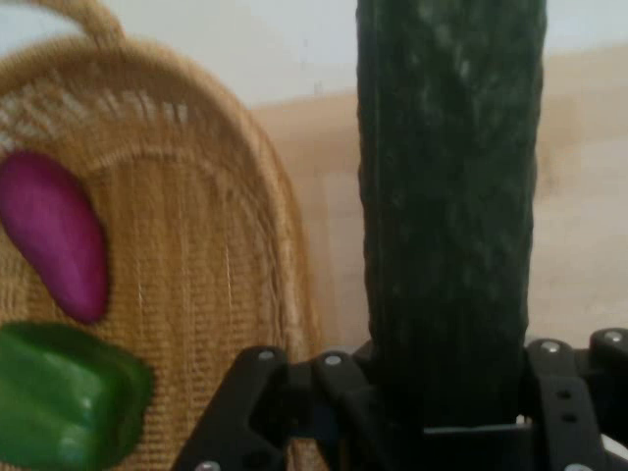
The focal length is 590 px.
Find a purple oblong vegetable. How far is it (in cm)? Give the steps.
Pixel: (54, 236)
Edge pixels: (8, 156), (107, 305)
Span in pixels = √((107 − 8)² + (305 − 156)²) = 179 px
Actual span ≈ 10.0 cm
Depth = focal length × actual span ÷ span in pixels = 590 × 10.0 ÷ 179 = 33.0 cm
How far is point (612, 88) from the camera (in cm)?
27.0
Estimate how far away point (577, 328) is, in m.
0.264
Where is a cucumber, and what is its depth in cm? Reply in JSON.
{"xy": [448, 197], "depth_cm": 11.3}
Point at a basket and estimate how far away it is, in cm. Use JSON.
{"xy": [226, 294], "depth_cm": 31.9}
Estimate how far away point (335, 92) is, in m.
0.317
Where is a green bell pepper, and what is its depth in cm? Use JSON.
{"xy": [65, 397], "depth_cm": 28.2}
